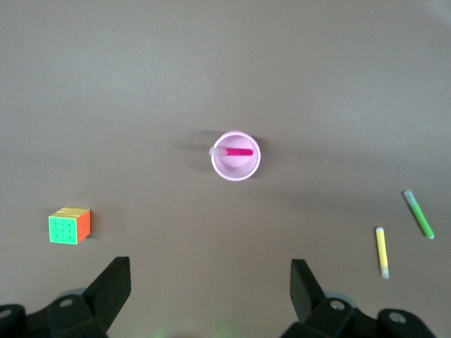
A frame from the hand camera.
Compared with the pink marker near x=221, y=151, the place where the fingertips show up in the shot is lower.
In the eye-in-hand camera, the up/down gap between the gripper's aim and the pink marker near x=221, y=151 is 7.1 centimetres up.
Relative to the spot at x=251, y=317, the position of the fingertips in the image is higher.
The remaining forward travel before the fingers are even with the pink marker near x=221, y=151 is 33.9 centimetres.
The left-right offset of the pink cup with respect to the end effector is 2.1 centimetres right.
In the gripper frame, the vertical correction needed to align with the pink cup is 3.2 centimetres up.
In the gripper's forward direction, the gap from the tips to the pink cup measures 42.9 centimetres.
